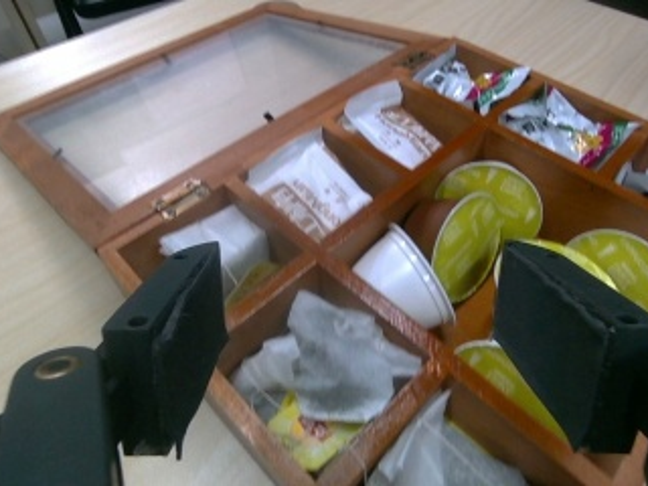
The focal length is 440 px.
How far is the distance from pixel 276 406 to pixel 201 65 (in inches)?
11.34

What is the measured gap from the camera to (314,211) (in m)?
0.21

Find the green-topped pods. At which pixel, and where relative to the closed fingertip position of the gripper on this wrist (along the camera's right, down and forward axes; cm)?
(491,199), offset (7.1, -2.8, 9.5)

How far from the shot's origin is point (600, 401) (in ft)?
0.22

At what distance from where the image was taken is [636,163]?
25.0cm

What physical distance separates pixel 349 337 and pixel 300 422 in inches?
1.32

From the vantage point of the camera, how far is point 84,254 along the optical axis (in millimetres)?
241

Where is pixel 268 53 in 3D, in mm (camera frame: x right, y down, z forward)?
(-46, -158, 365)

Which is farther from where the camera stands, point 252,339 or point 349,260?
point 349,260

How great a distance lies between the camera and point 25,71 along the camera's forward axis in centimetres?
35.4

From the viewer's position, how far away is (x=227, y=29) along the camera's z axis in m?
0.38

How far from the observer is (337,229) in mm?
188

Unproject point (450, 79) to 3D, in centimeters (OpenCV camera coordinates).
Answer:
(7.9, -10.2, 27.6)

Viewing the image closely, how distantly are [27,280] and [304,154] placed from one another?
0.529 ft

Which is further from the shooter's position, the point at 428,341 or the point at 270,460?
the point at 428,341

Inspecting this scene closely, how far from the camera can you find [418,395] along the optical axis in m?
0.14

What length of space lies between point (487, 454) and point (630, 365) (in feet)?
0.34

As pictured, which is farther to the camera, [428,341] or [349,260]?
[349,260]
